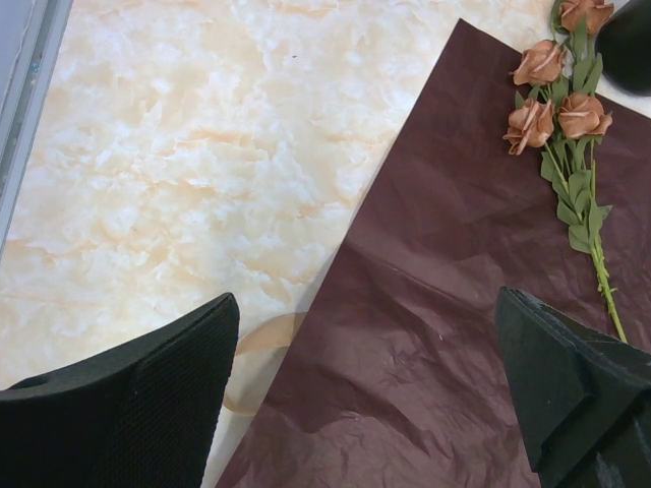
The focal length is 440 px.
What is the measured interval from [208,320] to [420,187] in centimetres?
30.4

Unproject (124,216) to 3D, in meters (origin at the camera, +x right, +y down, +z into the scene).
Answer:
(-0.162, -0.023, 0.375)

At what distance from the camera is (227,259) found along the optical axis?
0.372 meters

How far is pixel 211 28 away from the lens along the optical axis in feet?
1.353

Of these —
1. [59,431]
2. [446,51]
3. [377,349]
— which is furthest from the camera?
[446,51]

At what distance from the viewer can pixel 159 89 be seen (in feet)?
1.305

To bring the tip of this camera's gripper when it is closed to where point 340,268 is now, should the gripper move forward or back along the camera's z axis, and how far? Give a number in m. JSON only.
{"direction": "forward", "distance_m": 0.223}

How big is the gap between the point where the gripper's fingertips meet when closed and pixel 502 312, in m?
0.043

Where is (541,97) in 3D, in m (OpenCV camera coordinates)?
(0.214, -0.146, 0.413)

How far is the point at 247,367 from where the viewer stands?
0.354m

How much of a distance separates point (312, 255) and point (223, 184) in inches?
3.83

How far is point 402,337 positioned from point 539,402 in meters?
0.257

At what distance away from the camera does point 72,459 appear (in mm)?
70

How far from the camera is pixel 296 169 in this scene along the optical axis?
39.1 cm

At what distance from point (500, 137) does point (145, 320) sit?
1.158 ft

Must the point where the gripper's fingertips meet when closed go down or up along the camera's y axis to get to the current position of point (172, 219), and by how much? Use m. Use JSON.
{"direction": "up", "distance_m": 0.040}

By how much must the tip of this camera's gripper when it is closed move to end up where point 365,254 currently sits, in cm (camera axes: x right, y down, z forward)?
(1.9, -1.0, 22.8)

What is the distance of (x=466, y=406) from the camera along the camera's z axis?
0.353 meters

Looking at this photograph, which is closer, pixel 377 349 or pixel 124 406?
pixel 124 406

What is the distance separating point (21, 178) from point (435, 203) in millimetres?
343

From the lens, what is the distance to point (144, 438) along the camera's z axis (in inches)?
3.54

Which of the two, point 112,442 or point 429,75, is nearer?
point 112,442

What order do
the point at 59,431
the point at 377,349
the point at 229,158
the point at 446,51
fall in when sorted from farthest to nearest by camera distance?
the point at 446,51 > the point at 229,158 > the point at 377,349 > the point at 59,431

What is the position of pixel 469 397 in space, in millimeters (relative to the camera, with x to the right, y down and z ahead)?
(120, 128, 355)

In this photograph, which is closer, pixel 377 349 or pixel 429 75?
pixel 377 349

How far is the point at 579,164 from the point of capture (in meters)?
0.386

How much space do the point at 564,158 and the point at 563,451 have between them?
0.365 metres
